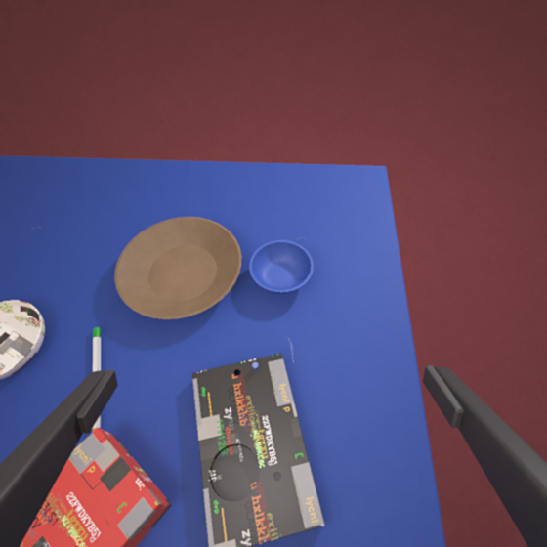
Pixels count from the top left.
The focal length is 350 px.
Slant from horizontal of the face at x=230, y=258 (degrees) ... 36°
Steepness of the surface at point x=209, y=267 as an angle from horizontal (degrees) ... 0°
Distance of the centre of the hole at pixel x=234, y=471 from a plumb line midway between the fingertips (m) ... 0.042 m
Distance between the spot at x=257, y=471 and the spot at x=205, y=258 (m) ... 0.264 m
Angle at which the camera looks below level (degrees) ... 56°
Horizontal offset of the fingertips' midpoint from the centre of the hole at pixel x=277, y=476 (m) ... 0.004 m
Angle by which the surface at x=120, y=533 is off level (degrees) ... 0°
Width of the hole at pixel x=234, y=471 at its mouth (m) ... 0.046 m
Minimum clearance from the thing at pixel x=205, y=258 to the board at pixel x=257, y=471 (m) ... 0.065 m
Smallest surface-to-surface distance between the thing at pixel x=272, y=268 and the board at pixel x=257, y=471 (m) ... 0.073 m
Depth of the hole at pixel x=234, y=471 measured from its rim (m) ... 0.010 m
